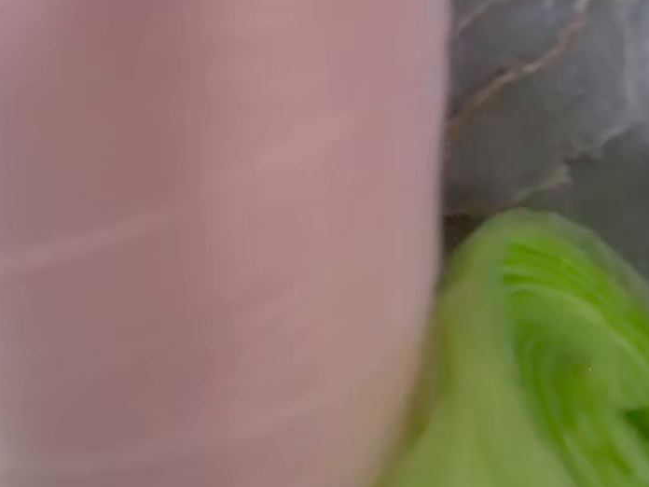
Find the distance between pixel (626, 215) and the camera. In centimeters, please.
Its depth is about 7.6 cm.
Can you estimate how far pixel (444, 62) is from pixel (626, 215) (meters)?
About 0.030 m, straight-line.
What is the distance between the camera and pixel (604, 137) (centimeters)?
7.2 cm, roughly.
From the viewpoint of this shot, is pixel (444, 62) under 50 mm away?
no
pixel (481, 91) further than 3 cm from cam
yes
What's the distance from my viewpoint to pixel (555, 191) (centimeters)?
Somewhere near 7.7 cm.
